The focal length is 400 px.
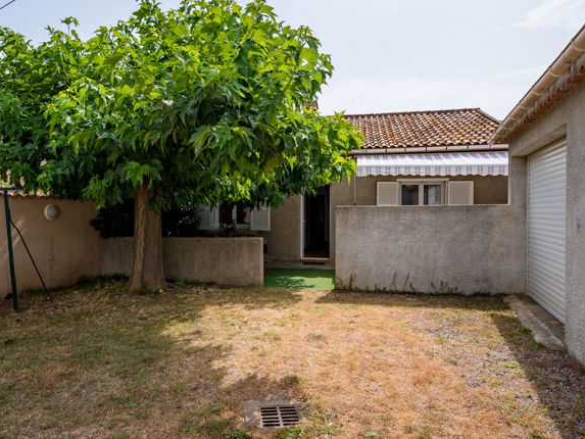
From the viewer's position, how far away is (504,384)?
7050 millimetres

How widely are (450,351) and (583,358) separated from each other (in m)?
2.24

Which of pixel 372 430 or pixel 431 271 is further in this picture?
pixel 431 271

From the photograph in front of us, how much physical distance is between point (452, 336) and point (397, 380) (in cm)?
322

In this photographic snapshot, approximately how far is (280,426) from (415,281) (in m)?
9.98

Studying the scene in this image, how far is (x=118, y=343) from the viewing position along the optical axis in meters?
8.93

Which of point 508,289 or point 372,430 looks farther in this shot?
point 508,289

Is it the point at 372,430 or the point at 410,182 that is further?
the point at 410,182

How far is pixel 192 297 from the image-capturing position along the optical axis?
538 inches

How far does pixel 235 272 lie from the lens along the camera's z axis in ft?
52.0

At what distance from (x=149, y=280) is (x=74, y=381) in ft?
25.3

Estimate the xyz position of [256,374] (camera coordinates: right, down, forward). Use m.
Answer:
(-0.67, 2.87, 7.34)

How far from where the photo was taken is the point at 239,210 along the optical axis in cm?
2332

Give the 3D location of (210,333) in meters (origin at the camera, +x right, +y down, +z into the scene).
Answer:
(-2.05, 2.84, 9.79)

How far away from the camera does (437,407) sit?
6.16 metres

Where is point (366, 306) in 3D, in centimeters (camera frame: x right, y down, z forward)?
(225, 270, 1246)

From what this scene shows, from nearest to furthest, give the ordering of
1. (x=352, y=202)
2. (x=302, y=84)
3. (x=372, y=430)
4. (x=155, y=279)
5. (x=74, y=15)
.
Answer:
1. (x=372, y=430)
2. (x=302, y=84)
3. (x=74, y=15)
4. (x=155, y=279)
5. (x=352, y=202)

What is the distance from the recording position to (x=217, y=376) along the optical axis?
23.6 ft

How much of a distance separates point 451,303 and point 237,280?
782cm

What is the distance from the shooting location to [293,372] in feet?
24.4

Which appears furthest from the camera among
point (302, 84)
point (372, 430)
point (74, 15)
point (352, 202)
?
point (352, 202)

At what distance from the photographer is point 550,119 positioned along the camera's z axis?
9.79m

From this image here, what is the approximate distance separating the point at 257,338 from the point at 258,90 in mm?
5617
